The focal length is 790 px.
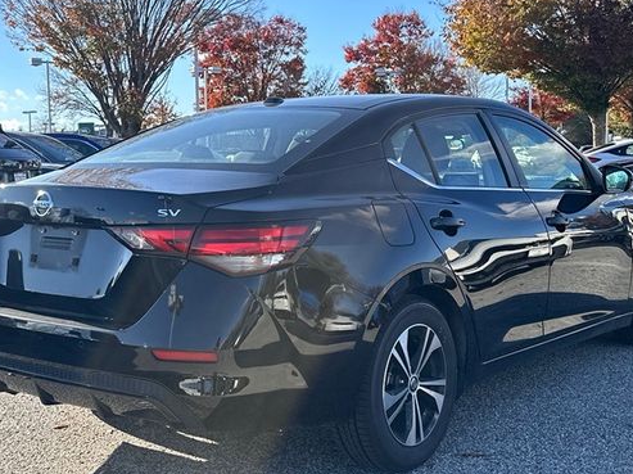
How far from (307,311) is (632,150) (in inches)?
705

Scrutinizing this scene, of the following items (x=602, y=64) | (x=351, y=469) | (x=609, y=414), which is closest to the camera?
(x=351, y=469)

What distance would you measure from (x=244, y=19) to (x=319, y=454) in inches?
832

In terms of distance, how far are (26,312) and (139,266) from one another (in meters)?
0.59

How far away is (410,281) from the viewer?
10.8 feet

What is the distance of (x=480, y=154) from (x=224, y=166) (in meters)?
1.48

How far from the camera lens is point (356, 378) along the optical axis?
3.08 metres

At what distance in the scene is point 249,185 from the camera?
2969mm

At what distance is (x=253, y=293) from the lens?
2767 mm

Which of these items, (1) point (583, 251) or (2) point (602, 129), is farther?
(2) point (602, 129)

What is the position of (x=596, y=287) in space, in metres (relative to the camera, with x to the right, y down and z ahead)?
(1.65, 0.30, 4.66)

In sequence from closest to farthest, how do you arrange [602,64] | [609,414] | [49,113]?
[609,414]
[602,64]
[49,113]

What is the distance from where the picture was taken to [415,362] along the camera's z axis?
3427 mm

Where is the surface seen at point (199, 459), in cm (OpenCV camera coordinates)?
(-53, 100, 356)

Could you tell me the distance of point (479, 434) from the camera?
385 centimetres

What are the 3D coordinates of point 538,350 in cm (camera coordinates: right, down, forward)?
(118, 60, 421)

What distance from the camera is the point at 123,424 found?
3919 millimetres

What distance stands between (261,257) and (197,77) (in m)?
22.4

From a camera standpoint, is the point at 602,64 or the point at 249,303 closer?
the point at 249,303

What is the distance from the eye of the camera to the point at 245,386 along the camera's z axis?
2.82 meters

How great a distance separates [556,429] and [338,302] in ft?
5.24

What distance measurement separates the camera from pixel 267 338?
2.83 metres
